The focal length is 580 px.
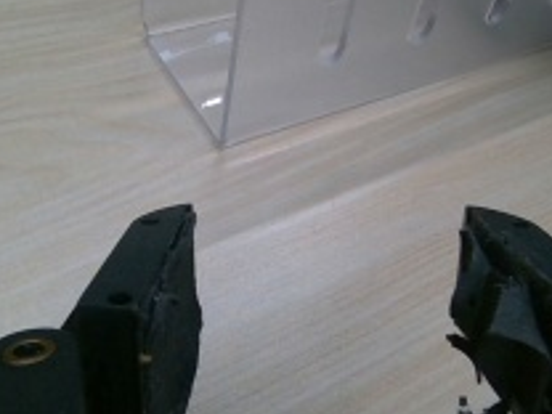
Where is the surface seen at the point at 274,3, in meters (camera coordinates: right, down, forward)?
(0.000, -0.055, 0.158)

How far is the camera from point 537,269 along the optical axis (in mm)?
80

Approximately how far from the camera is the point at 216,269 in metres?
0.169

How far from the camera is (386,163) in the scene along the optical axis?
207 millimetres

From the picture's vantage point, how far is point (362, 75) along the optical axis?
0.672 feet

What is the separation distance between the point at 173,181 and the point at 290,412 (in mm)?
81

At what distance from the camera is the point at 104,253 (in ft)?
0.546

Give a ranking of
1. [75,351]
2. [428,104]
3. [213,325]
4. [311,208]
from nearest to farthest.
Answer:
[75,351] → [213,325] → [311,208] → [428,104]

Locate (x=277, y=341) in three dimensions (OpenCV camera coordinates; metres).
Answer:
(0.000, 0.037, 0.158)

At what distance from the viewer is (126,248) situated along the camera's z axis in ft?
0.290

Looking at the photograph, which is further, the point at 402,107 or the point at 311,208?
the point at 402,107

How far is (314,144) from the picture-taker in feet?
0.677

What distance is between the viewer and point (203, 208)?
18.2 centimetres

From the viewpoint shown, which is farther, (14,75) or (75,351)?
(14,75)

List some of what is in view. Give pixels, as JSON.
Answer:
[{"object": "clear acrylic rack", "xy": [383, 11]}]

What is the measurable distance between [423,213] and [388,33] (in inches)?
2.42

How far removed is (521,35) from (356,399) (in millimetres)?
175

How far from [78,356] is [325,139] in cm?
15.1
